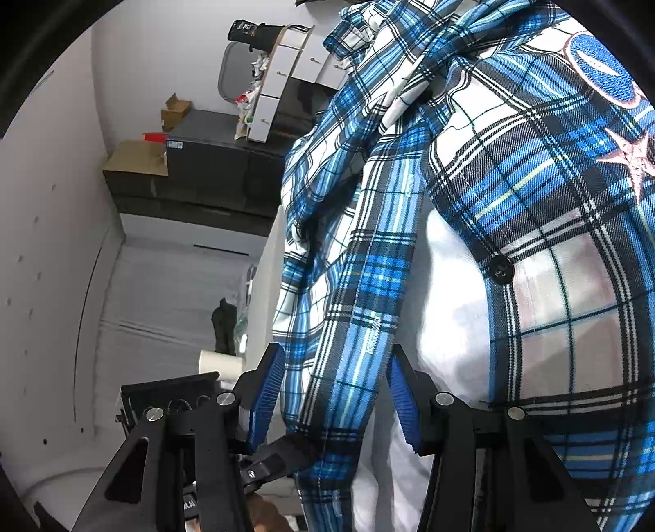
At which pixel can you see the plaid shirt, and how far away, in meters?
<360, 295>, 0.126m
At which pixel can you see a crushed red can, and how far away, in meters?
crushed red can not found
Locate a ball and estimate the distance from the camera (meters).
no ball in view
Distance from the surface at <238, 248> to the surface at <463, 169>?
3.059m
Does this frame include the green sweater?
no
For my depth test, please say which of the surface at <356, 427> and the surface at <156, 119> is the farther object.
the surface at <156, 119>
